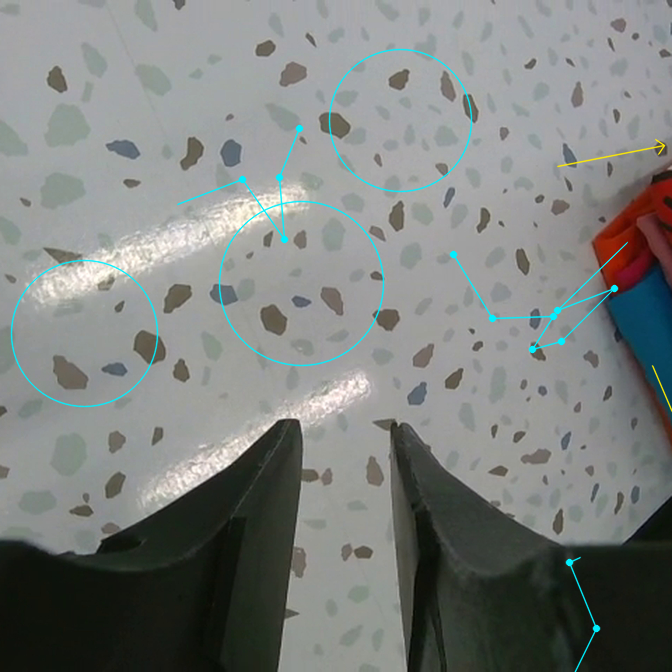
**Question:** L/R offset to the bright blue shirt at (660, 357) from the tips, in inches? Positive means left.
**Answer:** -9.3

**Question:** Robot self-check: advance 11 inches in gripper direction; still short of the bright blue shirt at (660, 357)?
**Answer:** no

